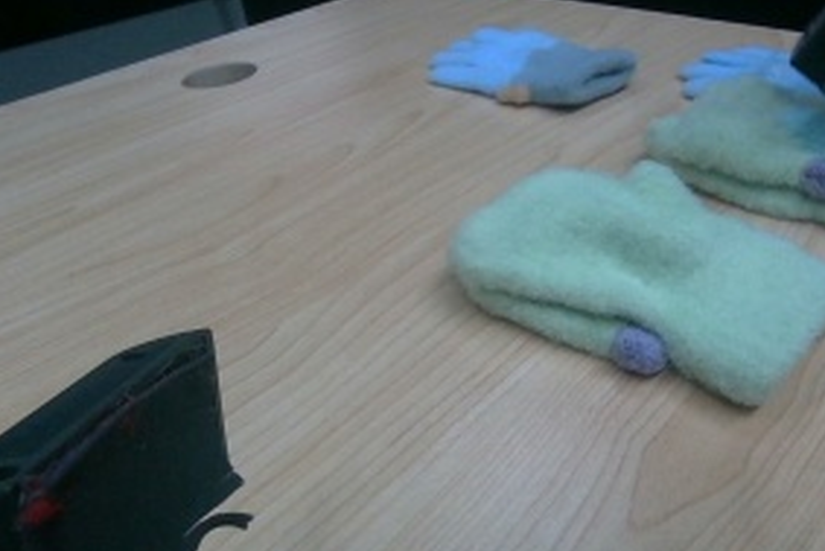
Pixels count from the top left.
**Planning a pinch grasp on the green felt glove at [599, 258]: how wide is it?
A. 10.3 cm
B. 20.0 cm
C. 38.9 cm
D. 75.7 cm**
A

